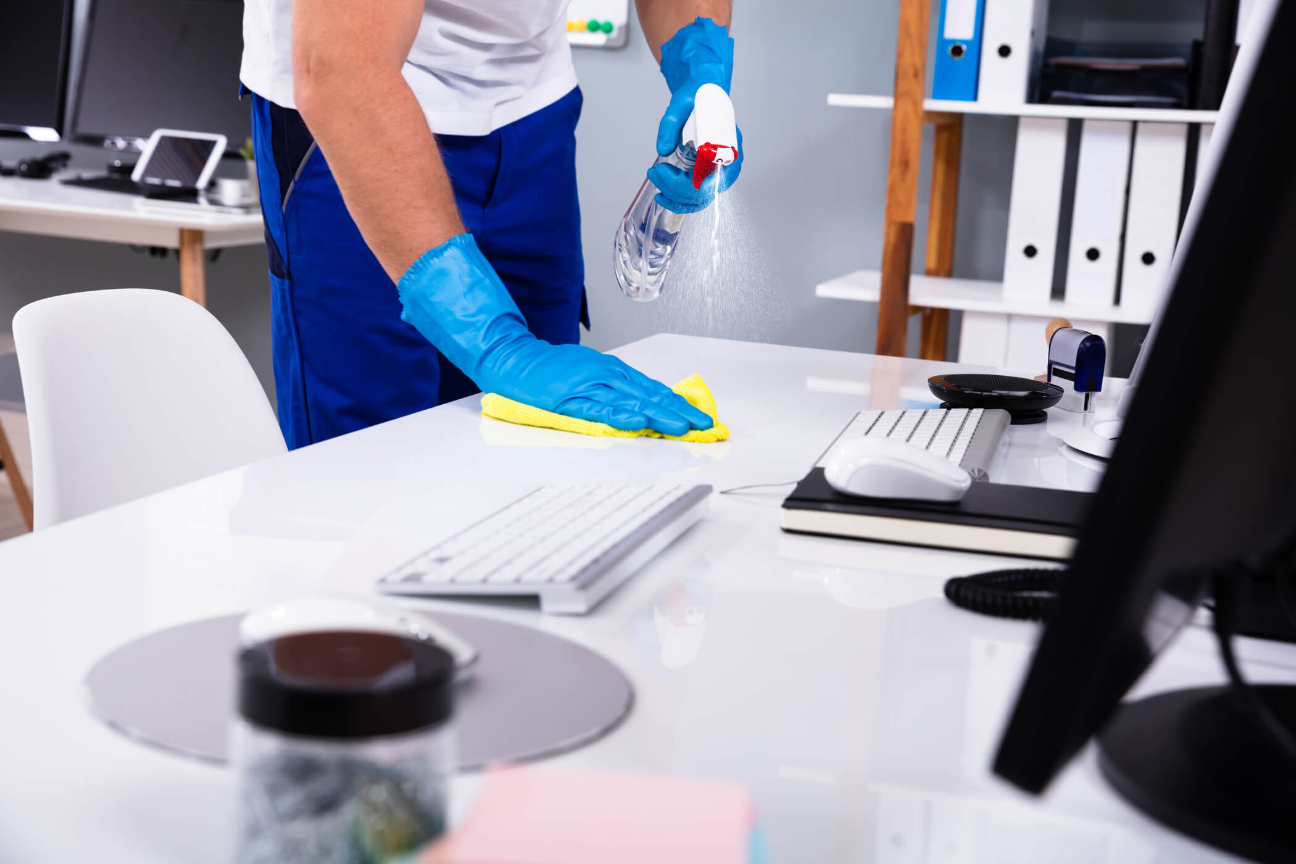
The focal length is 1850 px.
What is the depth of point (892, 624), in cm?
111.9
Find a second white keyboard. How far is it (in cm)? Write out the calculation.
Location: (558, 543)
Edges: (379, 587), (705, 506)
Size in pixels = √((705 - 379)² + (587 - 506)²) = 336 px
Physical size ≈ 21.1 cm
Depth = focal length · physical size / size in pixels = 1850 · 21.1 / 336 = 116.2 cm
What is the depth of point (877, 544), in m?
1.25
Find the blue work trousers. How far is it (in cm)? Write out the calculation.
Location: (360, 297)
Edges: (275, 344), (573, 170)
Size in pixels = √((573 - 275)² + (344 - 170)²) = 345 px
Physical size ≈ 34.2 cm
Depth = focal length · physical size / size in pixels = 1850 · 34.2 / 345 = 183.4 cm
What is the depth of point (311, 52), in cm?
159.9
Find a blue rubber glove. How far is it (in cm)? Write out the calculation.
Location: (521, 357)
Edges: (402, 276), (682, 434)
Size in pixels = √((682 - 402)² + (434 - 276)²) = 322 px
Physical size ≈ 27.6 cm
Depth = focal length · physical size / size in pixels = 1850 · 27.6 / 322 = 158.6 cm
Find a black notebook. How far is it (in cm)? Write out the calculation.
Location: (947, 519)
Edges: (783, 512), (1079, 525)
Size in pixels = √((1079 - 783)² + (525 - 512)²) = 296 px
Physical size ≈ 19.9 cm
Depth = focal length · physical size / size in pixels = 1850 · 19.9 / 296 = 124.4 cm
